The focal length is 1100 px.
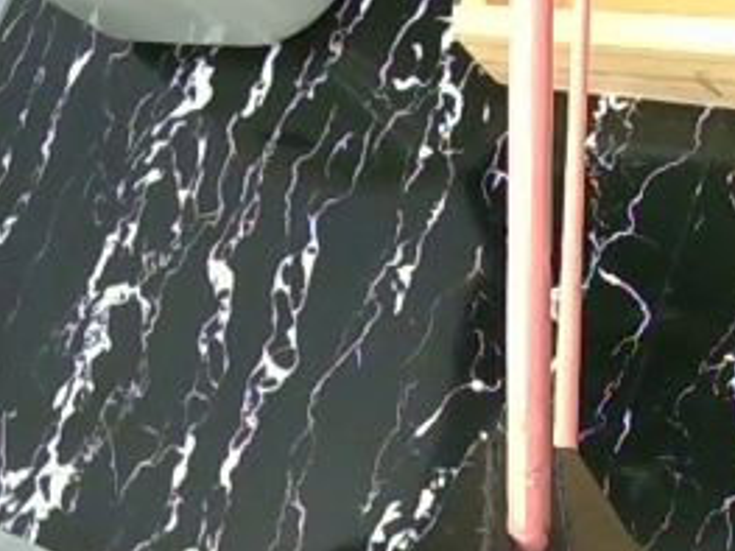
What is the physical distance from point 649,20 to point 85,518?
407 millimetres

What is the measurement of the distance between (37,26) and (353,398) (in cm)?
44.4

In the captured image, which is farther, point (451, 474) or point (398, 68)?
point (398, 68)

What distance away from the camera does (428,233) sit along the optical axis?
22.57 inches

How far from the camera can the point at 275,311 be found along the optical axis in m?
0.613

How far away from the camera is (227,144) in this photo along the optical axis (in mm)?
687

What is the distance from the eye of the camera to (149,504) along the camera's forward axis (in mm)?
613

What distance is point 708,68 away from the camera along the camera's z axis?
47.3 centimetres

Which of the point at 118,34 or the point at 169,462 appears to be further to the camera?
the point at 118,34

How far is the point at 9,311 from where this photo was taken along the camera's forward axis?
743 mm

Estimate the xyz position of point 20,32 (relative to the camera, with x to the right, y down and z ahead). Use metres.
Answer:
(-0.251, -0.178, 0.861)

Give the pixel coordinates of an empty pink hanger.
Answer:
(535, 60)

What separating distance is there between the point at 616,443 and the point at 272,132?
0.986 ft

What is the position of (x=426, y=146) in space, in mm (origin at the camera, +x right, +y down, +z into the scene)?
(33, -69, 596)

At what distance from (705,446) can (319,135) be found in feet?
0.988

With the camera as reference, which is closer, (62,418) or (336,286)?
(336,286)

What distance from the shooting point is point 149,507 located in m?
0.612

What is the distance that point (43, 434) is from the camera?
2.237ft
